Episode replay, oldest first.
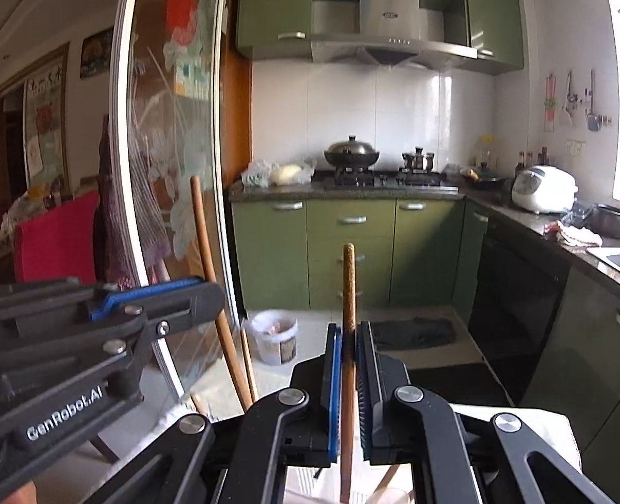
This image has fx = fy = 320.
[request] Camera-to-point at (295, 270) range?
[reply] It's roughly 1.75m from the lens.
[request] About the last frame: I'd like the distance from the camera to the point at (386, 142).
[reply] I'd estimate 1.98m.
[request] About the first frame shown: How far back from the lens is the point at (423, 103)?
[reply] Estimated at 1.87m.
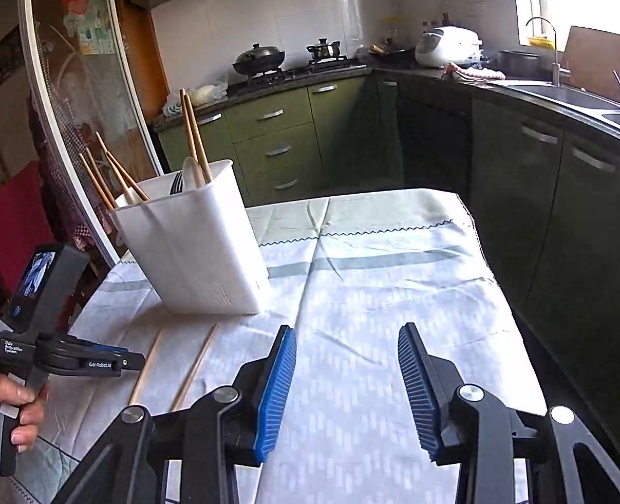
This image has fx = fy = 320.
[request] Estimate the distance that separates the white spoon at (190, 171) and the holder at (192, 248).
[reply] Roughly 0.08m in a straight line.
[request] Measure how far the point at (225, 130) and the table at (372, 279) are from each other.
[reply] My estimate is 1.53m.
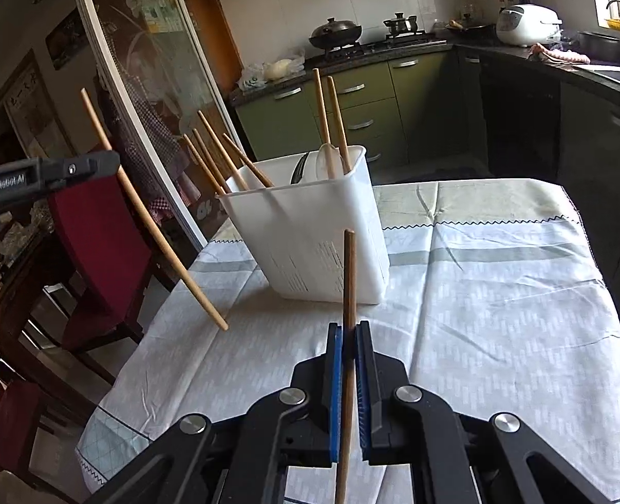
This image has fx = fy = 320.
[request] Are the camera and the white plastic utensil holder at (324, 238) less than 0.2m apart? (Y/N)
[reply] N
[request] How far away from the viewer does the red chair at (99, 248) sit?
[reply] Maybe 0.94m.
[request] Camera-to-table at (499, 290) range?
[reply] It's roughly 0.28m from the lens.
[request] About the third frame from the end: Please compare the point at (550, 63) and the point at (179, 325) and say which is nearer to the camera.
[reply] The closer one is the point at (179, 325).
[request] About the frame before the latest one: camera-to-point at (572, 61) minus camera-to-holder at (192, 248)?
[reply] Approximately 0.43m.
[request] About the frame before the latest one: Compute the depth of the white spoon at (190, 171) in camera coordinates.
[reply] The white spoon at (190, 171) sits about 0.25m away.
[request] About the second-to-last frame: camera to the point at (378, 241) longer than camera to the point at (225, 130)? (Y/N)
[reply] N
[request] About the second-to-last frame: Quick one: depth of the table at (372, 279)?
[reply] Close to 0.34m.
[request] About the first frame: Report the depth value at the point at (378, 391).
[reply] About 0.08m.
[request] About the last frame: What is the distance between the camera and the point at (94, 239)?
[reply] 0.92m from the camera.
